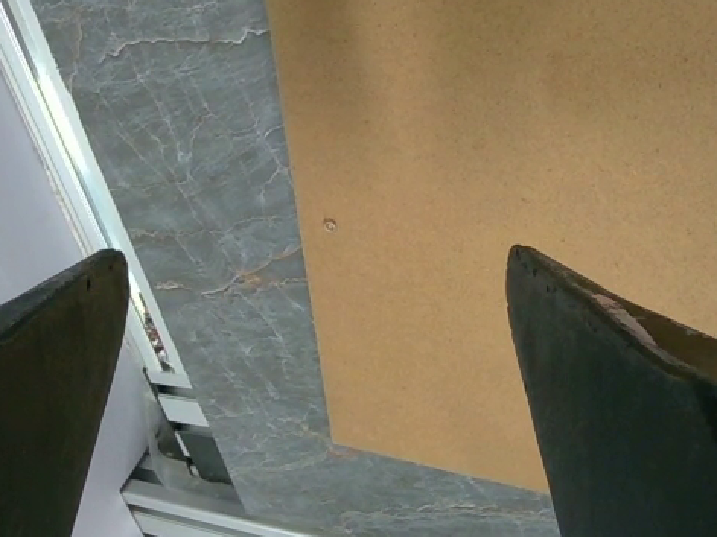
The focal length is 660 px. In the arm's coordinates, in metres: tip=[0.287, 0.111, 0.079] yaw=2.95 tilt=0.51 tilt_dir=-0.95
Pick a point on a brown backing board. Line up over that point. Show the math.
Brown backing board: pixel (614, 6)
Going straight down, the gripper lands at: (395, 136)
Offset right in the picture ≈ 0.053 m
Offset up in the picture ≈ 0.046 m
Picture right, in the arm's axes = (cos(yaw), sin(yaw)) = (cos(2.95), sin(2.95)) = (-0.982, 0.190)
Picture up, in the arm's axes = (-sin(yaw), cos(yaw)) = (-0.190, -0.982)
Move = offset right · picture right + offset up · picture up = 0.053 · (-0.982, 0.190) + 0.046 · (-0.190, -0.982) = (-0.061, -0.035) m
Goal = tip + move = (0.287, 0.111) + (-0.061, -0.035) = (0.226, 0.076) m
Length of the move = √((-0.061)² + (-0.035)²) = 0.070 m
Lined up already (within 0.02 m)? 0.070 ≥ 0.02, so no
